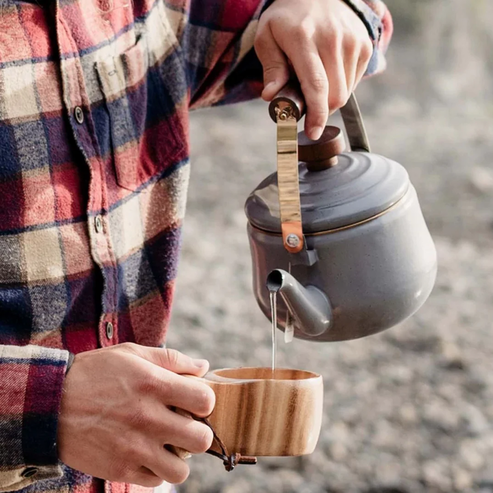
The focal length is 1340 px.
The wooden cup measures 79 millimeters across.
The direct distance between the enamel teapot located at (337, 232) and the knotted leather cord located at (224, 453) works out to 224 millimeters.
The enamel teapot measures 147 millimeters across.
